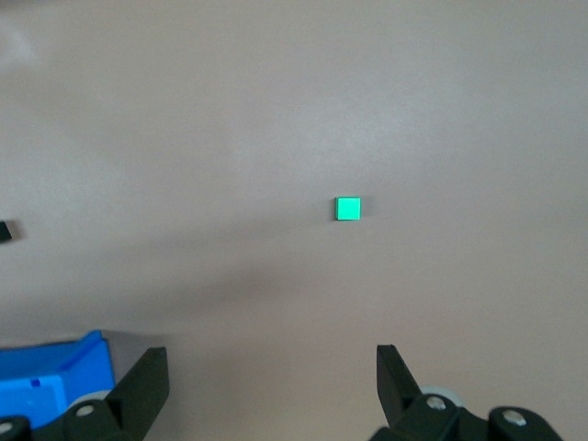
Prompt: Work out whether, in its camera frame, the gripper shifts up or down to point straight at the small green cube.
Response: up

Prompt: How much more forward travel do the fingers need to be level with the small green cube (cm)?
Response: 42.0

Prompt: does the gripper need to shift right to line up with the small green cube
Response: Yes.

